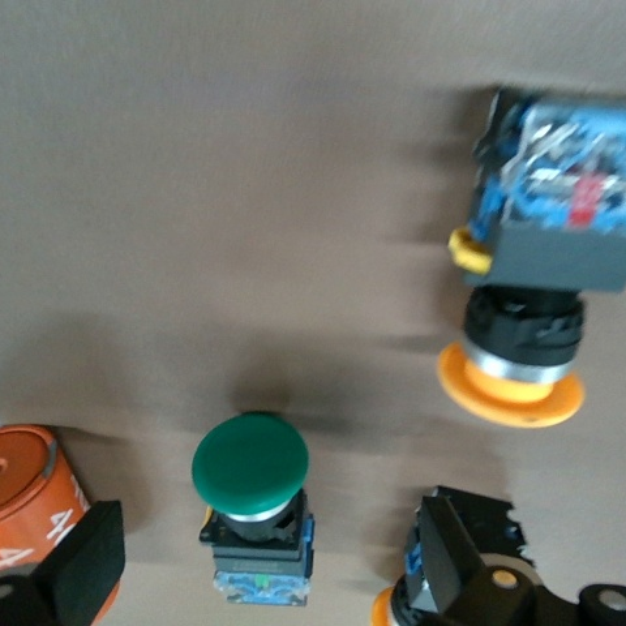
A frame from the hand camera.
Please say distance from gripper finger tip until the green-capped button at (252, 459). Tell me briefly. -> From the fingertips, the distance to the green-capped button at (252, 459) comes to 1.8 centimeters.
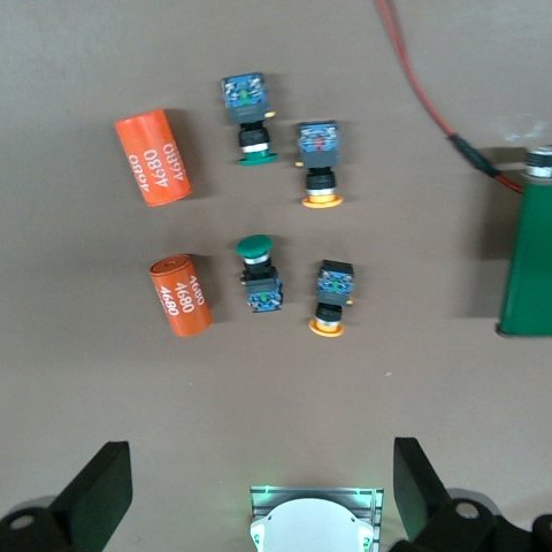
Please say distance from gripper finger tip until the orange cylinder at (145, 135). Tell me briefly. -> From the fingertips, the distance to the orange cylinder at (145, 135) comes to 32.3 centimeters.
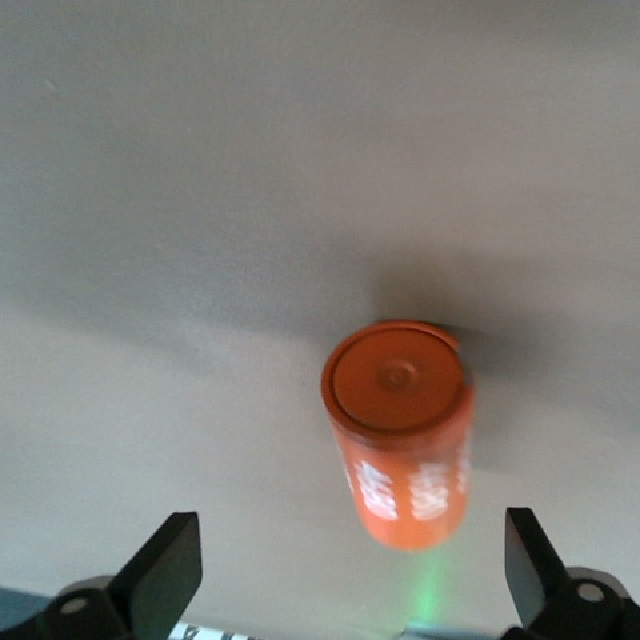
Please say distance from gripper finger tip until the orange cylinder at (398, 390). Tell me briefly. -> From the fingertips, the distance to the orange cylinder at (398, 390) comes to 4.8 centimeters.
